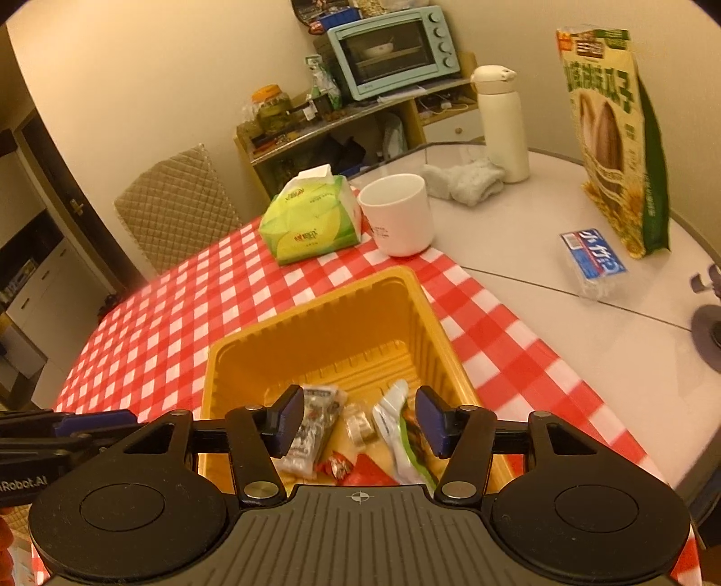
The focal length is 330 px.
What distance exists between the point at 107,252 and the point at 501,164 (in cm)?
341.6

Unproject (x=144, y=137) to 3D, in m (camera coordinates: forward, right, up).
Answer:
(1.047, -0.889, 0.720)

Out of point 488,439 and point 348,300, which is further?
point 348,300

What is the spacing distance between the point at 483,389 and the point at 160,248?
1.294 meters

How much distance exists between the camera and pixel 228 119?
1.136 m

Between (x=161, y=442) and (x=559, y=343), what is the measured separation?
0.306m

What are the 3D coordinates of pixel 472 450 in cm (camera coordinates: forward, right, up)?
(7.2, 2.7, -3.3)

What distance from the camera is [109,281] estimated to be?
2.623 metres

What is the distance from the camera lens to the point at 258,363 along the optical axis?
0.329 meters

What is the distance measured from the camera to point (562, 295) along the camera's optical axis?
301 mm

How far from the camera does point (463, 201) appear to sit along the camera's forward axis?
1.489ft

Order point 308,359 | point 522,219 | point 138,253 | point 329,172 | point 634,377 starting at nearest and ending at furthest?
point 634,377
point 308,359
point 522,219
point 329,172
point 138,253

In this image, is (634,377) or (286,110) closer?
(634,377)

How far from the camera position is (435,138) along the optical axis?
1101 millimetres

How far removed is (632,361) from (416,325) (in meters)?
0.204

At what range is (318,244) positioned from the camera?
47.0 centimetres

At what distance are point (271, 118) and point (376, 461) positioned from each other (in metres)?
1.226

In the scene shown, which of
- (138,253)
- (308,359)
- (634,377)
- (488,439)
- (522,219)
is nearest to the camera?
(488,439)

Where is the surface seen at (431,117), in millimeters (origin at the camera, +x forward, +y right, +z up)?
(1053, 259, 699)

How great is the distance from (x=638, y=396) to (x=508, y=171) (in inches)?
15.13

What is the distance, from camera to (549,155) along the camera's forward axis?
1.653 ft

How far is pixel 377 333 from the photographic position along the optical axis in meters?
0.328

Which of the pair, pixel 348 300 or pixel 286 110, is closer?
pixel 348 300
